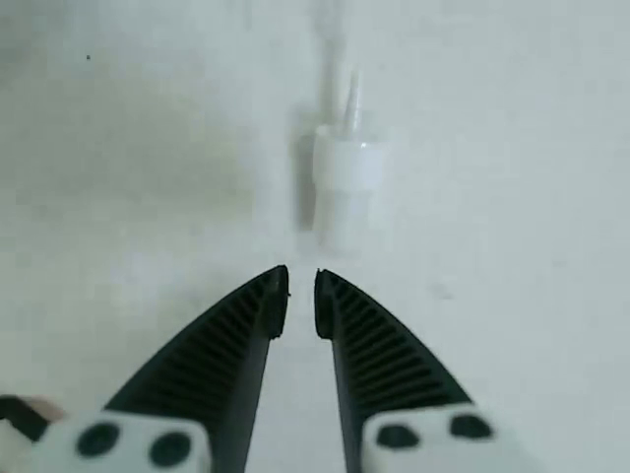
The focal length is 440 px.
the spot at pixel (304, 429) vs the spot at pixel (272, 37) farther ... The spot at pixel (304, 429)
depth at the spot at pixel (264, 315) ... 12.0 cm
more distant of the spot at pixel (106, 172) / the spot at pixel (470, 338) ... The spot at pixel (470, 338)
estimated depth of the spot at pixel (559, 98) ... 18.2 cm
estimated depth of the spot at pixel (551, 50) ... 17.5 cm
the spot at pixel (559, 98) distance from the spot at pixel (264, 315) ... 15.0 cm
